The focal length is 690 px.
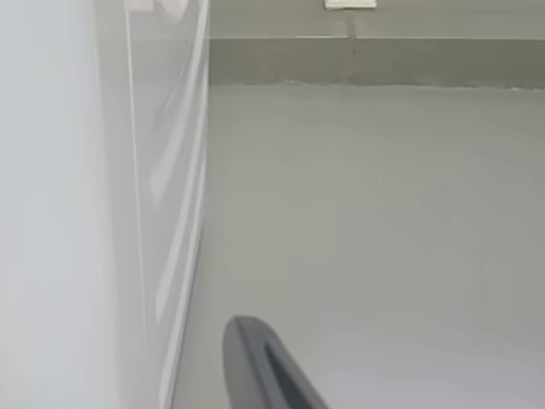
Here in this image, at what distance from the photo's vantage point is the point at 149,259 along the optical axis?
1.095 feet

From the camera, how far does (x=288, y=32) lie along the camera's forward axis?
993 mm

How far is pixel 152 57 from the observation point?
30.9cm

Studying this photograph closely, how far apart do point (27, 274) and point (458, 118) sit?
0.742 metres

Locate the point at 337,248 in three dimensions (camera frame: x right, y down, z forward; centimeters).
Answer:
(6.0, 4.4, 73.3)

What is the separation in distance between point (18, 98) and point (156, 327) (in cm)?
20.1

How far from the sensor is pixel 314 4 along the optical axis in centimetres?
105.3

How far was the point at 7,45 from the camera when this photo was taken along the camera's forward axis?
21.6 centimetres

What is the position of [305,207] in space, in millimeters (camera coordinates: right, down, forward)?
(31, 4, 782)

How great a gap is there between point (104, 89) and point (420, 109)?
759 millimetres

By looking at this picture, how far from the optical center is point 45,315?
29.4 cm

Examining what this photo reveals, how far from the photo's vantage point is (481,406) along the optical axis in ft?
1.941

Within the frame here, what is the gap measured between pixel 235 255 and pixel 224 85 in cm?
36.0

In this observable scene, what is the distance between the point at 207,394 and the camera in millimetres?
568

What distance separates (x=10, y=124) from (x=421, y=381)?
461 mm

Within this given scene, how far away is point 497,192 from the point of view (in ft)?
2.688

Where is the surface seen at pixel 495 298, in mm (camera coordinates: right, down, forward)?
(192, 85, 691)

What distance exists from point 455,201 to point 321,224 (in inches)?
5.71
